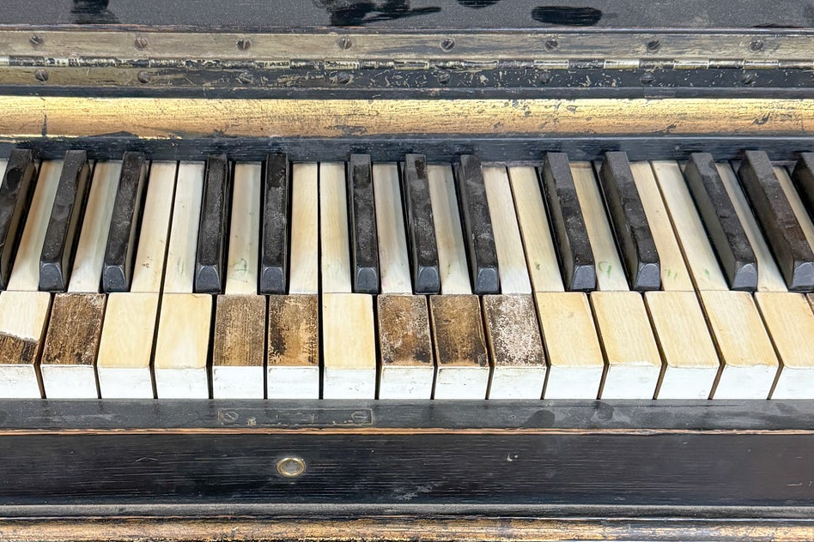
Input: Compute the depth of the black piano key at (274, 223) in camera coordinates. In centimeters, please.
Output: 79.4
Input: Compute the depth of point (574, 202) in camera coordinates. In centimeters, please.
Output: 80.4
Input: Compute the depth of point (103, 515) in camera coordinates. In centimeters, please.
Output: 83.7
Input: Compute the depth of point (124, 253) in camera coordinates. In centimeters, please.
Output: 78.1
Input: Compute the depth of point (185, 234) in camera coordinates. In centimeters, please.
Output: 80.6
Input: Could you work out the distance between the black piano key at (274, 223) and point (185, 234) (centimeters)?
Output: 4.4
